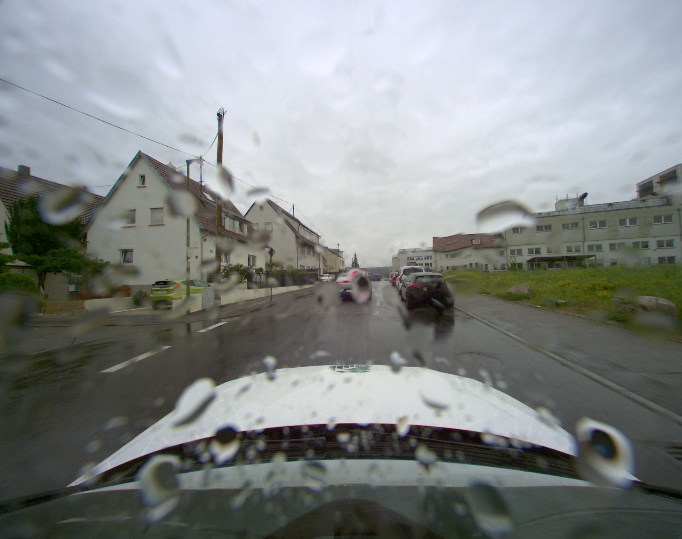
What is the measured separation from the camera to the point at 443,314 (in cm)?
915

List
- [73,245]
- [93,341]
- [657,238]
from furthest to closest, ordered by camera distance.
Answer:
[657,238]
[73,245]
[93,341]

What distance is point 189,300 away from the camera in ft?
34.0

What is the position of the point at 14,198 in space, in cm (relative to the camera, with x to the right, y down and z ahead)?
(-2528, -526, 1945)

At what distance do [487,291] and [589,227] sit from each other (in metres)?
59.1

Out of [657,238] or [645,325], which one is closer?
[645,325]

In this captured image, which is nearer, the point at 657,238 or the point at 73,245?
the point at 73,245

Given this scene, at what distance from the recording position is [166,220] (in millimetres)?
17121

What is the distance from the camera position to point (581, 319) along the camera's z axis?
21.2 feet

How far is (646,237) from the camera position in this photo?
5014cm

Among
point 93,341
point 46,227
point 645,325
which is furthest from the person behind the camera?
point 46,227

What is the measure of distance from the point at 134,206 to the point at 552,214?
242 ft

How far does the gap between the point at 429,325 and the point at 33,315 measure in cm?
1711

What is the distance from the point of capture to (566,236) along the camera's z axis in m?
54.5

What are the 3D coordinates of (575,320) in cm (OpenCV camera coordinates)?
(583, 131, 647)

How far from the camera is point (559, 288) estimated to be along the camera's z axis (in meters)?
10.2

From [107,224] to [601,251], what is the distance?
77.4 metres

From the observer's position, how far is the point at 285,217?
36829 mm

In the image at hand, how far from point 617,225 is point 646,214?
4686 millimetres

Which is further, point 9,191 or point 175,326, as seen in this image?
point 9,191

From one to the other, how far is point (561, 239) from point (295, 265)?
57103 millimetres

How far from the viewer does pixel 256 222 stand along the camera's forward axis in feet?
117

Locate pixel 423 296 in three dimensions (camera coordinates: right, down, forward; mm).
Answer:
(2901, 1041, 9540)
